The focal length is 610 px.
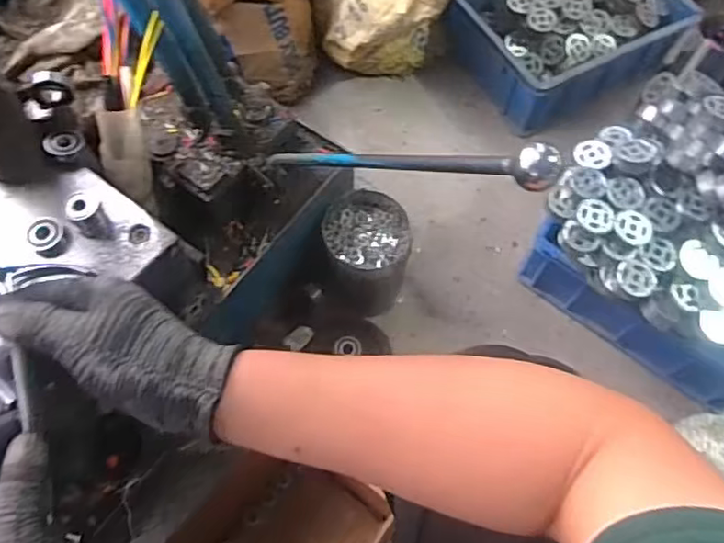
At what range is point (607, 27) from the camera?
118.0cm

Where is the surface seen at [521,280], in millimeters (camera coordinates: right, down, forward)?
(278, 15, 1054)

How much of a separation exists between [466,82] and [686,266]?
0.612m

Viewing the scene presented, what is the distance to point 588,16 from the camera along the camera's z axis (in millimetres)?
1142

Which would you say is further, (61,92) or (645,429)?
(61,92)

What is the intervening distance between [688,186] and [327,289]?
21.75 inches

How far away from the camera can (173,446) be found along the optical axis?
0.888m

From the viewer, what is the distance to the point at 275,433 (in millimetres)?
372

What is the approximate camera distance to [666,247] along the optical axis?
835 mm

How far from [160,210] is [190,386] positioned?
0.414 meters

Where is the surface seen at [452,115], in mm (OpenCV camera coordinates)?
(183, -316, 1212)

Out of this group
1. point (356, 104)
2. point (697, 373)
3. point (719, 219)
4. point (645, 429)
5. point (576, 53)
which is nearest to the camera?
point (645, 429)

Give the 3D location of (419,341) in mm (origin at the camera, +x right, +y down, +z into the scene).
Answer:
(96, 115, 1010)

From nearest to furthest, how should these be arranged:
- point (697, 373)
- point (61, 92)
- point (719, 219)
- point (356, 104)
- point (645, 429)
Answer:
point (645, 429)
point (61, 92)
point (719, 219)
point (697, 373)
point (356, 104)

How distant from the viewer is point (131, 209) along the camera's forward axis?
23.14 inches

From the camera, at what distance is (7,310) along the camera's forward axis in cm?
36.6

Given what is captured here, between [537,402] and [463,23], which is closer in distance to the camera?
[537,402]

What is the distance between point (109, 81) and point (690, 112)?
755mm

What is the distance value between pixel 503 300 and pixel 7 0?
916 mm

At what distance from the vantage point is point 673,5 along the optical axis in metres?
1.175

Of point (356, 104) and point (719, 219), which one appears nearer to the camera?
point (719, 219)

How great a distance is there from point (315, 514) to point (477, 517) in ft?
1.806

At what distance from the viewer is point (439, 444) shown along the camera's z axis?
36.7 cm
